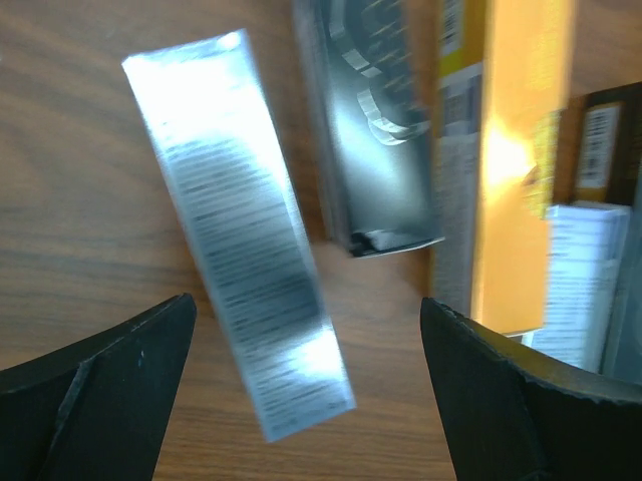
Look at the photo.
Query: What is the forward (approach-axis) distance from the jaw tips to the silver carton at (241, 219) in mm? No need to be exact.
Result: 29
Query: the black carton at (376, 130) or the orange carton at (512, 160) closer to fingers
Result: black carton
Query: hmm, the silver carton at (241, 219)... left of my hand or right?
Result: left
